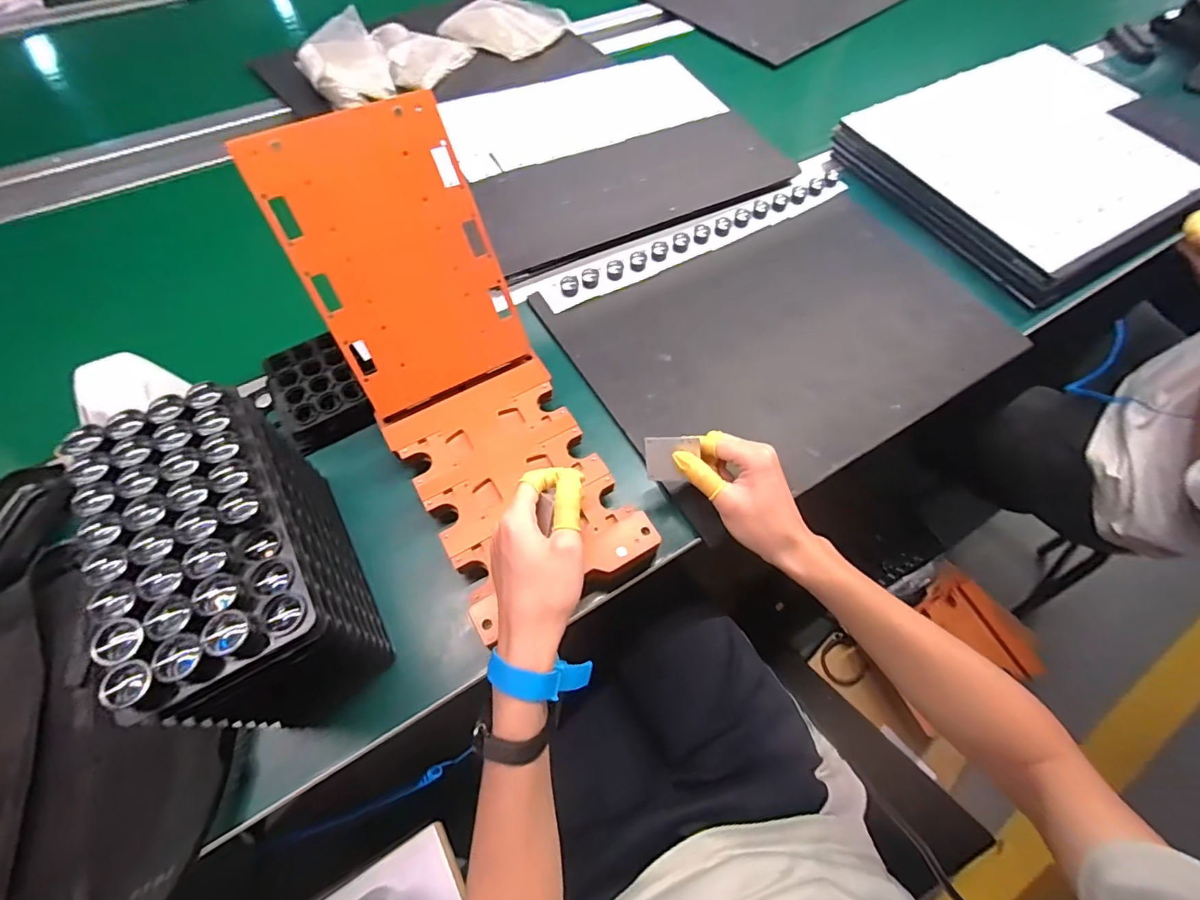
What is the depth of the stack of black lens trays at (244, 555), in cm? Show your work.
Edges: (223, 385), (223, 726)
True size ≈ 24.7 cm
Size in pixels = 726 - 385 = 341 px
Focal length ≈ 510 px
Depth = focal length × true size / size in pixels = 510 × 24.7 / 341 = 36.9 cm
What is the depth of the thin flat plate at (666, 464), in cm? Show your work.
Edges: (643, 453), (700, 453)
True size ≈ 4.9 cm
Size in pixels = 700 - 643 = 57 px
Depth = focal length × true size / size in pixels = 510 × 4.9 / 57 = 43.8 cm
